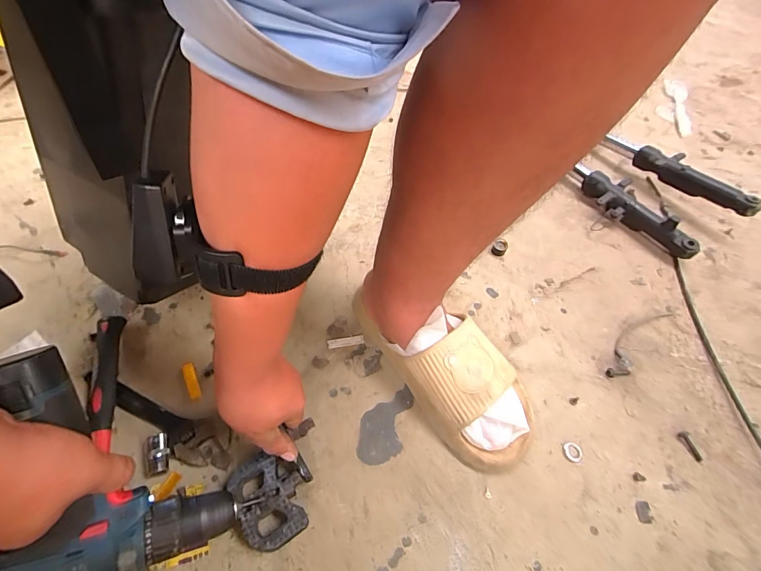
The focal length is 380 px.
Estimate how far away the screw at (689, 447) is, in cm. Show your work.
Edges: (679, 431), (703, 461)
Real size: about 4.5 cm
Size in pixels = sqrt((703 - 679)^2 + (461 - 431)^2) = 38 px
Distance = focal length * real size / size in pixels = 380 * 4.5 / 38 = 45.0 cm
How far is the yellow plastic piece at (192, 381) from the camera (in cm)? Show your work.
Edges: (186, 363), (196, 399)
Real size: about 4.5 cm
Size in pixels = sqrt((196 - 186)^2 + (399 - 363)^2) = 37 px
Distance = focal length * real size / size in pixels = 380 * 4.5 / 37 = 46.2 cm
